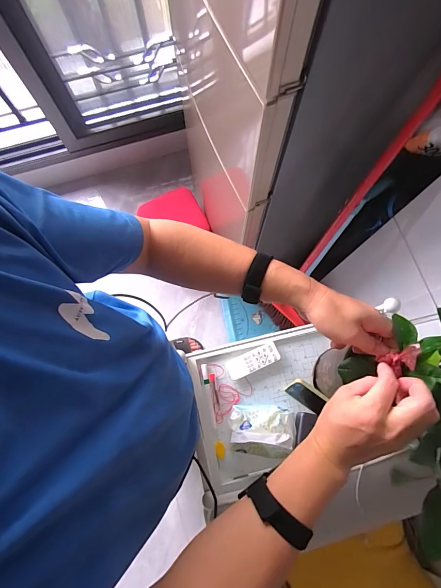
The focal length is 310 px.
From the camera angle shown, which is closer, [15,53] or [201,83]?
[15,53]

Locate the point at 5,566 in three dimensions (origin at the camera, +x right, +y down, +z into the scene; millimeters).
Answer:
(-121, 154, 177)

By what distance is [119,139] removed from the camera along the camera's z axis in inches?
58.03

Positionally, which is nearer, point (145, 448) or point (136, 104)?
point (145, 448)

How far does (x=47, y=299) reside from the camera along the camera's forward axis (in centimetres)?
25.2

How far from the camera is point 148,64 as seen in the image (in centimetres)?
126.1

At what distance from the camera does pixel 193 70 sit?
1.356 metres

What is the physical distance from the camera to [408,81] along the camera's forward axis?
515mm

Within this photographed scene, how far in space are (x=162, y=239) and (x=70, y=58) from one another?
48.02 inches

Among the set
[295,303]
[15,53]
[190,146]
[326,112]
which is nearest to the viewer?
[295,303]

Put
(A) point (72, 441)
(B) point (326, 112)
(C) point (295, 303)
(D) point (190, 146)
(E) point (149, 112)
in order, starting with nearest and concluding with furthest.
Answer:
(A) point (72, 441) → (C) point (295, 303) → (B) point (326, 112) → (E) point (149, 112) → (D) point (190, 146)

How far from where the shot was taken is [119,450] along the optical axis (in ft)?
0.940

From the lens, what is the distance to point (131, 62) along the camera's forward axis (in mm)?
1245

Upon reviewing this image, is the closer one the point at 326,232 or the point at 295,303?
the point at 295,303

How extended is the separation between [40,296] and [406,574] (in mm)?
1172

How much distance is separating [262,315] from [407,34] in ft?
3.441

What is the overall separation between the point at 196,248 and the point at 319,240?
497 mm

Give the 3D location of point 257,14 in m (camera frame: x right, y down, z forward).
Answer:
(0.256, -1.938, 2.170)

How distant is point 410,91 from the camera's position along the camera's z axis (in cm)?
52.9

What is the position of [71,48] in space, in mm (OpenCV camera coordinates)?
(-546, -897, 1144)

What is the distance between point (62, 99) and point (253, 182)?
3.527ft

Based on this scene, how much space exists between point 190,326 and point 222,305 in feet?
0.578

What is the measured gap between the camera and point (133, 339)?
38.4 cm
